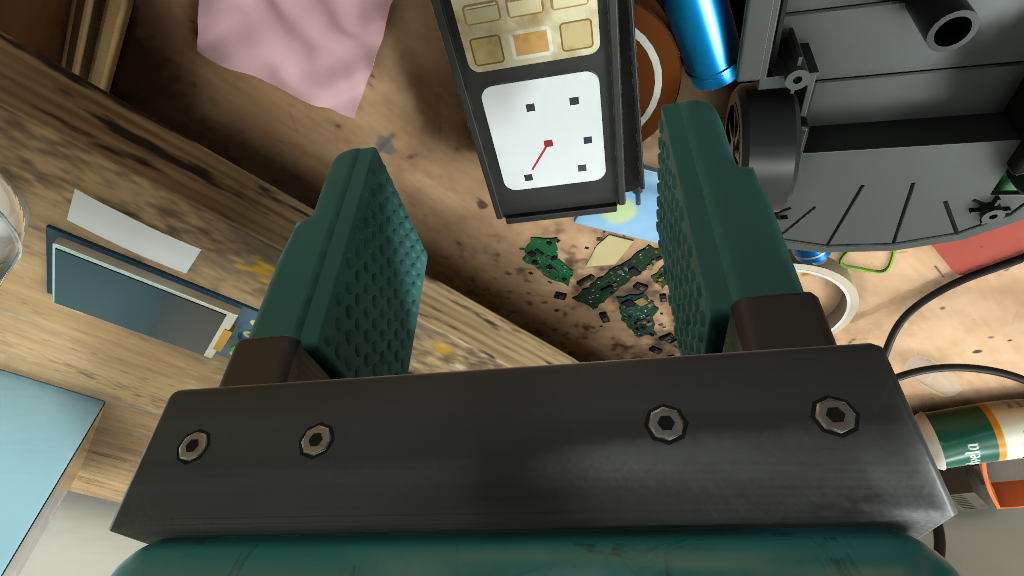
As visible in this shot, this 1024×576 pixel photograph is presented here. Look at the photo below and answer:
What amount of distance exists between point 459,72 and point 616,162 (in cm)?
5.7

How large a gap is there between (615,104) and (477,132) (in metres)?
0.042

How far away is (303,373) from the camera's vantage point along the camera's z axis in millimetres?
89

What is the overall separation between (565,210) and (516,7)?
73 mm

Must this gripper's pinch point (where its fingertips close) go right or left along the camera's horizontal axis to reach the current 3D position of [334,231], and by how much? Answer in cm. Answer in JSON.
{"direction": "left", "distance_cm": 3.8}

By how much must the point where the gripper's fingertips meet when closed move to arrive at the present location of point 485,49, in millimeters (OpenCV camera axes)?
(-11, -41, 17)

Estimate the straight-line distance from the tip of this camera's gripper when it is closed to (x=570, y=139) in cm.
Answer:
4.8

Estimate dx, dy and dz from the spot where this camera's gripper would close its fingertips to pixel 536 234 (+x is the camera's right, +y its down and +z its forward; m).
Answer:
(0.008, -0.001, 0.116)

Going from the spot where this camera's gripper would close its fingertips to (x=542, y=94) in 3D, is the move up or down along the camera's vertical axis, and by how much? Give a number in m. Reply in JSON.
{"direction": "up", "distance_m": 0.033}

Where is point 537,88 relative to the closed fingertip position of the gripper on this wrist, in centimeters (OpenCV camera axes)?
(0.4, -3.4, 2.6)

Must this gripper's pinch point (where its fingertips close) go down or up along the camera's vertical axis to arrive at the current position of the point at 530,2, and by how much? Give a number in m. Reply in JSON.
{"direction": "up", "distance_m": 0.048}

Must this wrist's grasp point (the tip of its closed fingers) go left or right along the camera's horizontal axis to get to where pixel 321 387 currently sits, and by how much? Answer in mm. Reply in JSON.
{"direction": "left", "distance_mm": 30}

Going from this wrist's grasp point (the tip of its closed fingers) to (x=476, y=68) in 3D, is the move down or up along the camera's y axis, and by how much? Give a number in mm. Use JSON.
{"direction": "up", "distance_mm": 38}

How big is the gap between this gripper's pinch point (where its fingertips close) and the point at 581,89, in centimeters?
4.5

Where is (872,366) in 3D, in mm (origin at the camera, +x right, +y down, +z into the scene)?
(41, 9, 61)

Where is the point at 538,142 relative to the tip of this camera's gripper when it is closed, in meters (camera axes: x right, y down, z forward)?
(0.005, -0.023, 0.041)

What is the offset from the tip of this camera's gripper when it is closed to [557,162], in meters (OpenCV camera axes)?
(0.011, -0.018, 0.047)

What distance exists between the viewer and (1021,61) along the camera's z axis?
0.151m

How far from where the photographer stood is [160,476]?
0.070m

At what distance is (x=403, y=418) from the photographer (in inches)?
2.70
